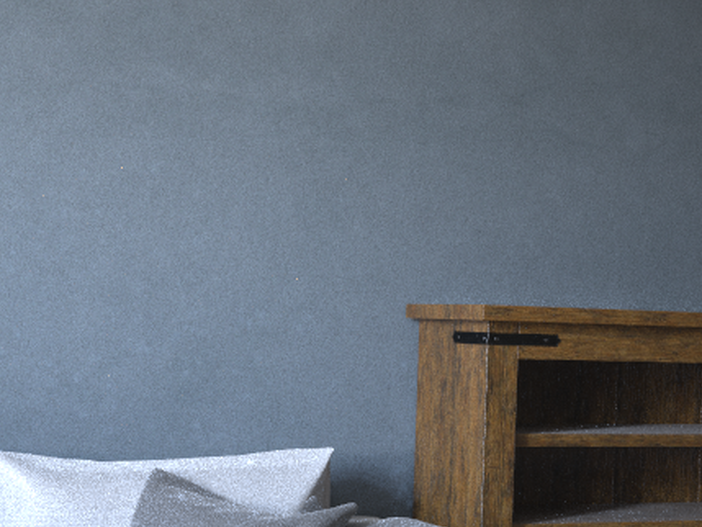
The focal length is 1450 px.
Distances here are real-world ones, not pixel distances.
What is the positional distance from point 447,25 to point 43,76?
3.75ft

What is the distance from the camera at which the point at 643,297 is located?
431 cm

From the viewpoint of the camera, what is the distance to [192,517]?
3.19 meters

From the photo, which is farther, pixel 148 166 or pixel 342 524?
pixel 148 166

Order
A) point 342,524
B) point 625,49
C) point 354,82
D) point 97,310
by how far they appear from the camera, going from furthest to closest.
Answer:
point 625,49 > point 354,82 > point 97,310 > point 342,524

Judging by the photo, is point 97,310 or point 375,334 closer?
point 97,310

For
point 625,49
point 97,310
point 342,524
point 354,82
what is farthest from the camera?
point 625,49

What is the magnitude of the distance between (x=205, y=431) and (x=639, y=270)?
4.58 ft

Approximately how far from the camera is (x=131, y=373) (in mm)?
3714

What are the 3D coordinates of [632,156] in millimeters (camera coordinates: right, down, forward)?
(819, -310, 4307)

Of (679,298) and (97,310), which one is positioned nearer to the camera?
(97,310)

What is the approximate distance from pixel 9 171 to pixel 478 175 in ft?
4.30

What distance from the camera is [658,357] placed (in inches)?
151

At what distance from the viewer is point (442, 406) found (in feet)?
12.6

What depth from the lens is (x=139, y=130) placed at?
3.74m

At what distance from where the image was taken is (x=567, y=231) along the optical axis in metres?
4.22

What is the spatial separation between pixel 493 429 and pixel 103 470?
3.19ft

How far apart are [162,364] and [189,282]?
0.22 metres

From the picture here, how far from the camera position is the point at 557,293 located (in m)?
4.20

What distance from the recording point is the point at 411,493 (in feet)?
13.1

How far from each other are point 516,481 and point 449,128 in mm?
1008

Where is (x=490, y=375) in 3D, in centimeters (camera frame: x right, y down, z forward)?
(35, 28, 363)

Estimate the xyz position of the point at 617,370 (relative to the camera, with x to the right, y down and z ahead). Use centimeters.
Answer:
(77, 31, 422)
